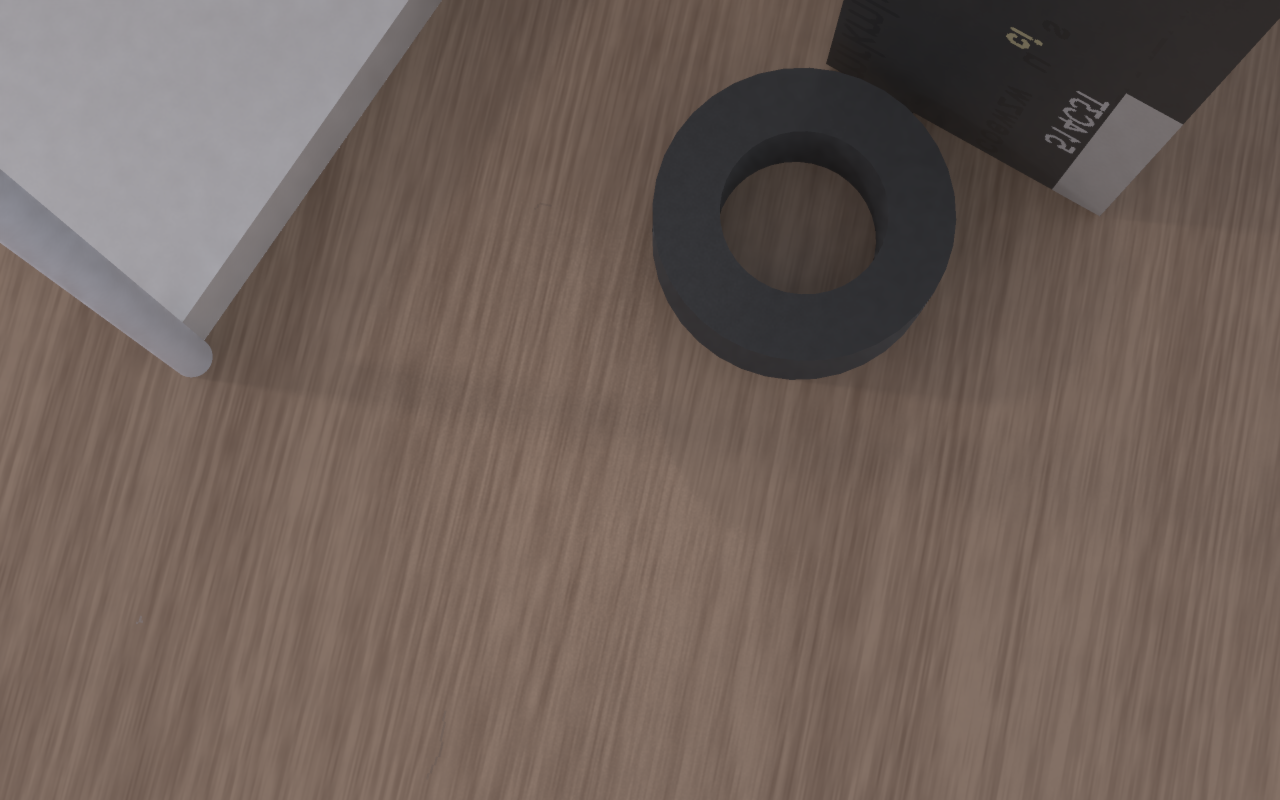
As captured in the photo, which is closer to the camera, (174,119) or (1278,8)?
(1278,8)

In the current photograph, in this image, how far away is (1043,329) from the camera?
347mm

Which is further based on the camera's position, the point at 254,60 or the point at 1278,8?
the point at 254,60

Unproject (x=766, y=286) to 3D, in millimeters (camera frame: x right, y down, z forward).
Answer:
(24, -21, 330)

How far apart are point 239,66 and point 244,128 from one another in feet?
0.042

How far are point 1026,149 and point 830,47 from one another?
0.043 metres

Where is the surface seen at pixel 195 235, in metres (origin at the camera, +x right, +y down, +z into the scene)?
(-0.085, -0.031, 0.334)

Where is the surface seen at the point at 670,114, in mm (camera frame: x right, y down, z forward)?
(6, -58, 355)

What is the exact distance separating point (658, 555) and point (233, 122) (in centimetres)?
11.7

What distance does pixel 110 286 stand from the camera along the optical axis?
0.926 feet

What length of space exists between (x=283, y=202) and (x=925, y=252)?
0.125 m

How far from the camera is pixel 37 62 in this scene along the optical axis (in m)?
0.341

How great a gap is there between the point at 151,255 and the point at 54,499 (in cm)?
5.2

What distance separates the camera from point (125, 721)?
335mm

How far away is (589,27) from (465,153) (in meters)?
0.037

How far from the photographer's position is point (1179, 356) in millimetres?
346

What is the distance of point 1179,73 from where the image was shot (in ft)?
0.922

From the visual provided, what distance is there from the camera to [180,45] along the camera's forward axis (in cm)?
34.1

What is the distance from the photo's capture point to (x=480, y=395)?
34.5 centimetres

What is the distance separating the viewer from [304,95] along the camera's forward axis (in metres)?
0.339

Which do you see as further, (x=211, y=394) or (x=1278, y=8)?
(x=211, y=394)
